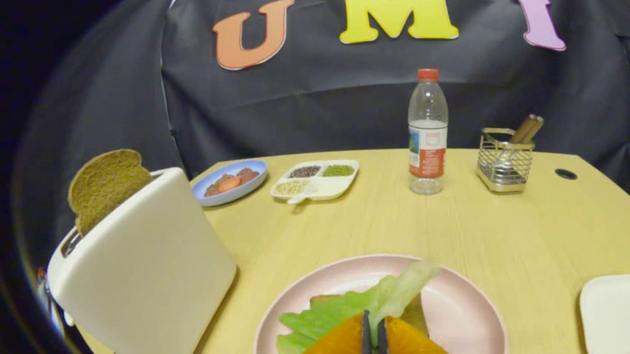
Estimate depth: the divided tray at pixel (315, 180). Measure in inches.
The distance from the camera to the divided tray at pixel (315, 180) is 19.1 in.
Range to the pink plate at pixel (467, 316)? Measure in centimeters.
The distance from the camera to the pink plate at pixel (467, 316) is 14.1 cm.
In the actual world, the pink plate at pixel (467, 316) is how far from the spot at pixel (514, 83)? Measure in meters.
The straight-line distance between the pink plate at pixel (467, 316) and the spot at pixel (514, 83) is 0.766 m.
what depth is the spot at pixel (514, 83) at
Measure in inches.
The spot at pixel (514, 83) has a depth from the camera of 20.1 in.
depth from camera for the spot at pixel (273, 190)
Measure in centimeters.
The spot at pixel (273, 190) is at a depth of 47.7 cm.
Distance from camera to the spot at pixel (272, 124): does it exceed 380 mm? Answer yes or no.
Yes.
